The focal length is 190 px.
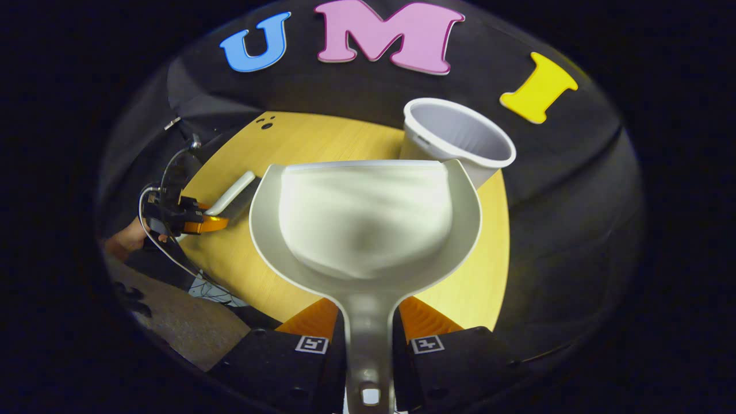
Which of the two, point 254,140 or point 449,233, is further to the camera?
point 254,140

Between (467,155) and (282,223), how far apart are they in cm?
24.2

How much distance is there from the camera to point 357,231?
0.572ft

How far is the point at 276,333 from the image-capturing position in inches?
2.56

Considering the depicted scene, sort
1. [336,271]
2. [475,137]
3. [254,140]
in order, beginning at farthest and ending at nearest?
[254,140], [475,137], [336,271]

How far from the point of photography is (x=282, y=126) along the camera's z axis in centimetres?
48.9

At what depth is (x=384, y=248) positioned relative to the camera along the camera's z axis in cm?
16.7

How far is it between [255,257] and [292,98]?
546mm

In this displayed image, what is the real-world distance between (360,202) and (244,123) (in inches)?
27.28

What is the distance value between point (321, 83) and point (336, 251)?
0.509 metres

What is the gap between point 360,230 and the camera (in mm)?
175

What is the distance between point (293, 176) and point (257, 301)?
27.1cm

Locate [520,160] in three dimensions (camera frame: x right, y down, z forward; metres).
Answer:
(0.480, -0.185, 0.411)

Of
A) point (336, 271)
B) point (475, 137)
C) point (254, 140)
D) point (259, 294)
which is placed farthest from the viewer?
point (254, 140)

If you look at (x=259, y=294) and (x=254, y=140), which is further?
(x=254, y=140)

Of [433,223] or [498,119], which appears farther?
[498,119]

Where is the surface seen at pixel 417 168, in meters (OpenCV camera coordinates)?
(0.052, -0.052, 0.187)

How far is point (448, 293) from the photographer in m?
0.283

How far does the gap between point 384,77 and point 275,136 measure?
36.8cm

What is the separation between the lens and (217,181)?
372 millimetres

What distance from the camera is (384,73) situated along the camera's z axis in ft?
1.038

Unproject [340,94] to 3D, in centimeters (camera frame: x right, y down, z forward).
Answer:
(-8.0, -37.8, 41.6)

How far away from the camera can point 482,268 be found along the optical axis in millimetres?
304
